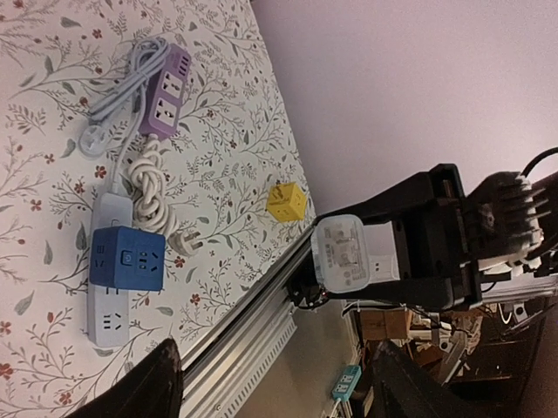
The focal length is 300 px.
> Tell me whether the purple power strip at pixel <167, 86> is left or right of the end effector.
left
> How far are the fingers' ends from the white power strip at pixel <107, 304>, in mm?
roughly 265 millimeters
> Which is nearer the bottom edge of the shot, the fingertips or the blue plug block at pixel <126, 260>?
the fingertips
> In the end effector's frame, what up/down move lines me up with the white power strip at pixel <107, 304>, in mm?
128 millimeters down
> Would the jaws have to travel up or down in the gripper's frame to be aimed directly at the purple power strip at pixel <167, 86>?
up
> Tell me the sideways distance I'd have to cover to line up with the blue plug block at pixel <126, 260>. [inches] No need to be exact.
5 inches to the left
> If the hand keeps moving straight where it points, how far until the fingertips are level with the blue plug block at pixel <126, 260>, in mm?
roughly 140 millimeters
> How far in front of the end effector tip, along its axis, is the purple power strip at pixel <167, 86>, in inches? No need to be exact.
roughly 14 inches
